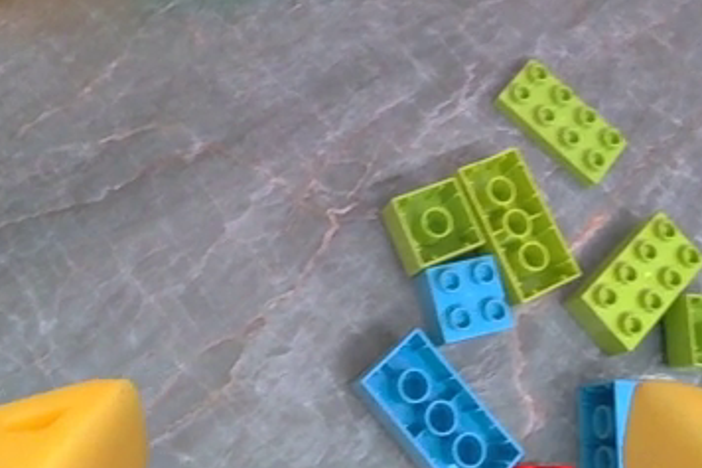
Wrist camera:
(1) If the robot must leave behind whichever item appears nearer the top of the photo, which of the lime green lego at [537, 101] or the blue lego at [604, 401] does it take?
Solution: the blue lego
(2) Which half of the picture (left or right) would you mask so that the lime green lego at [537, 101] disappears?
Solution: right
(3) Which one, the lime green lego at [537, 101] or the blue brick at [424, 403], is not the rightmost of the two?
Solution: the blue brick
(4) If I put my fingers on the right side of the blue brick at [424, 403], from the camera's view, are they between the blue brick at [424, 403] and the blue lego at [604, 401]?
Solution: yes
